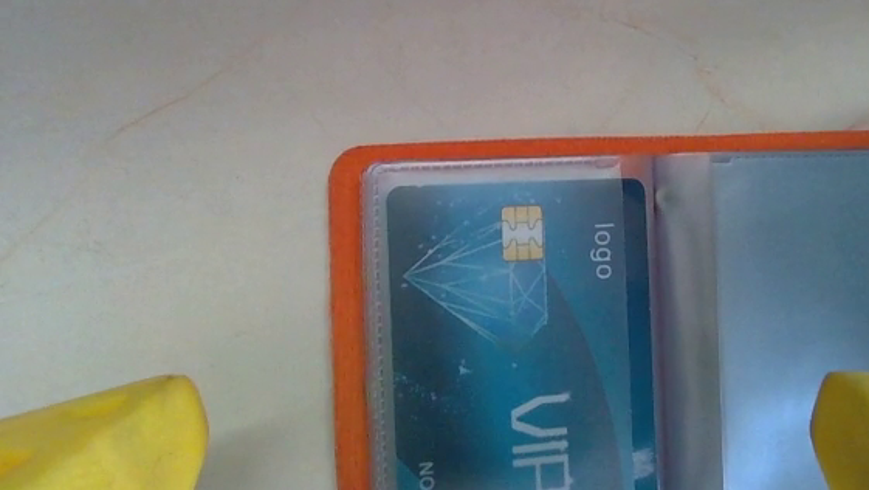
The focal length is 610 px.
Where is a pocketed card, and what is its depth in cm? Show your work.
Location: (521, 400)
Edge pixels: (391, 372), (653, 363)
Size in the image = √((653 − 391)² + (372 − 363)²) = 262 px
True size ≈ 5.5 cm
Distance = focal length × true size ÷ size in the image = 610 × 5.5 ÷ 262 = 12.8 cm
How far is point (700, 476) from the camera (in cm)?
13.0
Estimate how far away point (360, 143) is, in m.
0.131
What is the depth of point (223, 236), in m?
0.125
